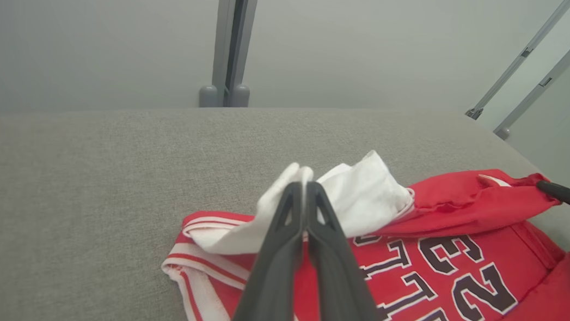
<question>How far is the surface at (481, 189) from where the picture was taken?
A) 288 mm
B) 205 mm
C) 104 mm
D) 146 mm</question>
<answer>A) 288 mm</answer>
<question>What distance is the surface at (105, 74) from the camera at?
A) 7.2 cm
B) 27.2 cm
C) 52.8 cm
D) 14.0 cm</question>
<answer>C) 52.8 cm</answer>
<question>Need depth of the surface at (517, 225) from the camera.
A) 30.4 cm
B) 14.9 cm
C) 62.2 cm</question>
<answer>A) 30.4 cm</answer>
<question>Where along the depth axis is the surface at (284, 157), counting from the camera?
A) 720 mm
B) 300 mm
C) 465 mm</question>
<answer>B) 300 mm</answer>
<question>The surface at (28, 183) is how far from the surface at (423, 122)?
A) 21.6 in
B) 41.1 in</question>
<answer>A) 21.6 in</answer>
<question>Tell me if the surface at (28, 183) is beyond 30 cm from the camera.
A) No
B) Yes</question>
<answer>A) No</answer>
